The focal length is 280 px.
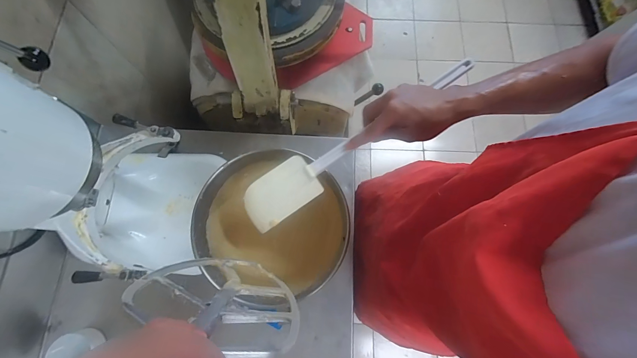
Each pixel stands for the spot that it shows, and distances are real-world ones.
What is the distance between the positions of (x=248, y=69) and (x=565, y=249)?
568 mm

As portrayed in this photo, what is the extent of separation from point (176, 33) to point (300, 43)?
69.0 centimetres

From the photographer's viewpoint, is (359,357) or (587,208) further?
(359,357)

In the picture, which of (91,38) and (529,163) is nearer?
(529,163)

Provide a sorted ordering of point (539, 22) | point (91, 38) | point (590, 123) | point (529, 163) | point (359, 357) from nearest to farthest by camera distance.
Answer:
point (590, 123), point (529, 163), point (91, 38), point (359, 357), point (539, 22)

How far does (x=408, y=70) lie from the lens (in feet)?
5.438

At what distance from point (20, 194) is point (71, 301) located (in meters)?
0.504

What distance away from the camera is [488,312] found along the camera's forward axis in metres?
0.221

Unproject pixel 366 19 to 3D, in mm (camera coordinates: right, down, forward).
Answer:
(146, -481, 841)

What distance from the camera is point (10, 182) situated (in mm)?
241

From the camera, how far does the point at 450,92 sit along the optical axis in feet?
1.220

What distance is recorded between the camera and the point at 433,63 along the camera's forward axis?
168.1 centimetres

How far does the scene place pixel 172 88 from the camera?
3.456 feet

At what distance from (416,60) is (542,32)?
2.592 feet

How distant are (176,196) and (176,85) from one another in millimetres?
625

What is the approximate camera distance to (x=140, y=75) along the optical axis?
3.003 ft

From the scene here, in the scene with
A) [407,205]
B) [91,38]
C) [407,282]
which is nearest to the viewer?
[407,282]

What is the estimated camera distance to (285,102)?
2.275 feet

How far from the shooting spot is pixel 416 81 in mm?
1660

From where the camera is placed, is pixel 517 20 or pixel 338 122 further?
pixel 517 20

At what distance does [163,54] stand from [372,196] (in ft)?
3.094

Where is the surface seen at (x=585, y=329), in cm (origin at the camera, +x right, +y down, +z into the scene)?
(16.9, 9.6, 17.6)

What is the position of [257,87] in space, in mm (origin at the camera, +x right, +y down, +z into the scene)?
(-138, -208, 629)
